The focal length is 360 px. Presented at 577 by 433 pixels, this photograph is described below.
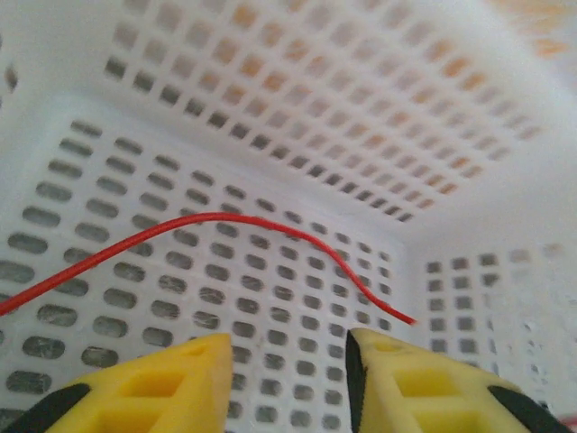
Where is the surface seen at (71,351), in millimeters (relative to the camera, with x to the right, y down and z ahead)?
(-64, 40, 106)

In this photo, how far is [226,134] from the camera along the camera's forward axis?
15.4 cm

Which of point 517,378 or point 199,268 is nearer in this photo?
point 199,268

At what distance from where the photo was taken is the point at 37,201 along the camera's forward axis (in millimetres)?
112

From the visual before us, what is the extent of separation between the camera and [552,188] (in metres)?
0.165

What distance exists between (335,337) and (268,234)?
0.056 meters

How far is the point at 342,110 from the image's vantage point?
0.146m

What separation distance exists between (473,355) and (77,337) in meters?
0.171

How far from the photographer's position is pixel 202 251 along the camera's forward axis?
0.139 m

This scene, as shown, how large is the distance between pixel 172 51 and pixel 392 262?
0.150 metres

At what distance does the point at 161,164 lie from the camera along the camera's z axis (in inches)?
5.58

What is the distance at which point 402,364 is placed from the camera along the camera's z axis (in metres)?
0.071

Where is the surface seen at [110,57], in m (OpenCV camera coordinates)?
(-0.060, -0.056, 0.122)

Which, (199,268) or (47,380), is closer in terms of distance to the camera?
(47,380)

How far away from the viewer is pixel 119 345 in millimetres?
113

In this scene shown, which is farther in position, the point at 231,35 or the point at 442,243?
the point at 442,243

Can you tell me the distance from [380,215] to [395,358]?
0.128 m

